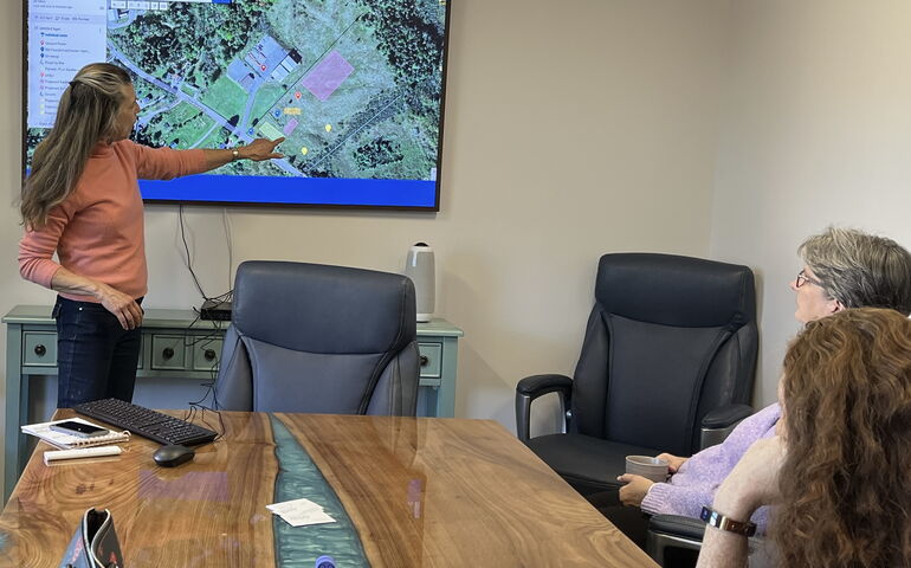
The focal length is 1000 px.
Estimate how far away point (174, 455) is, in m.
1.98
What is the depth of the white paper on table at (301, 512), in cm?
174.9
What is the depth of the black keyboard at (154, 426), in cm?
223.8
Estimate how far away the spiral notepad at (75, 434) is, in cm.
208.6
